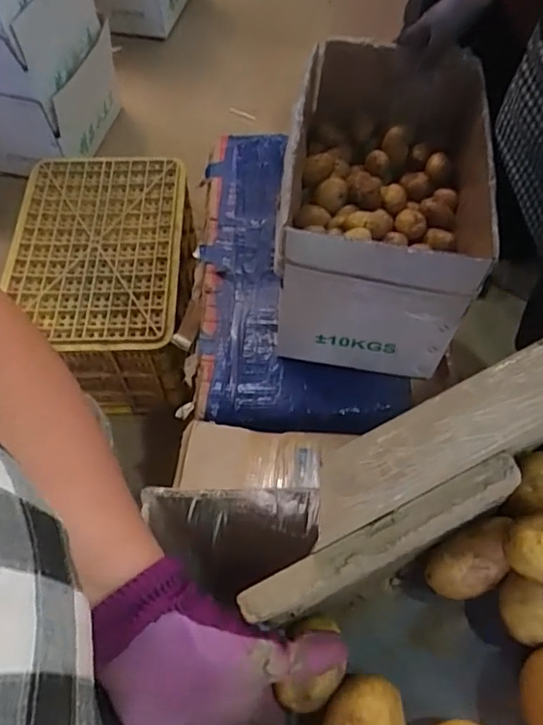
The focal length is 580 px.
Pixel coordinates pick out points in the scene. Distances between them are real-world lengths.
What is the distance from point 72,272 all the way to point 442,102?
30.65 inches

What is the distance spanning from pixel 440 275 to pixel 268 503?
389mm

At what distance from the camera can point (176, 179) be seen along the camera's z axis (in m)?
1.290

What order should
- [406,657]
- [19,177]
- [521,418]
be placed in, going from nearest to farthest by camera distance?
[521,418] < [406,657] < [19,177]

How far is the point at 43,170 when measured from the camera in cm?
134.4

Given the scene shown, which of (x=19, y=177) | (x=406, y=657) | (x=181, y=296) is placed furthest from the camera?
(x=19, y=177)

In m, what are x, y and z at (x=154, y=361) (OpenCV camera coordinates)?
(-0.235, -0.003, 1.163)

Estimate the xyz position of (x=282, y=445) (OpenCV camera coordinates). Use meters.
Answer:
(0.016, 0.119, 0.837)

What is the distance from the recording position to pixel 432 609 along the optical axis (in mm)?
361

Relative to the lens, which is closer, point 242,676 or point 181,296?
point 242,676

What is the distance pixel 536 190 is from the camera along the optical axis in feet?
2.782

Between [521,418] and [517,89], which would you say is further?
[517,89]

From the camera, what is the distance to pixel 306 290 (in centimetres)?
76.6

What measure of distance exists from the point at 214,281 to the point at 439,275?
0.450m

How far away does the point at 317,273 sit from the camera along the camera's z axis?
0.731 meters

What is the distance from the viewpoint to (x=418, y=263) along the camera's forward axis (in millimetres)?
682

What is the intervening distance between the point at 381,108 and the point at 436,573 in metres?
0.904

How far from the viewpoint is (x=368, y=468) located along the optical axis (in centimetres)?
29.3

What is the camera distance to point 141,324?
113.0 cm

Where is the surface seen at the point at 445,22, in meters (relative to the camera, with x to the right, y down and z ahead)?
(0.231, -0.451, 0.770)

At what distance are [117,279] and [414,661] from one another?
100.1 cm

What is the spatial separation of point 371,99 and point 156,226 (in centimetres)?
51.1

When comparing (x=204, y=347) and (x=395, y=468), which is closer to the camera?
(x=395, y=468)
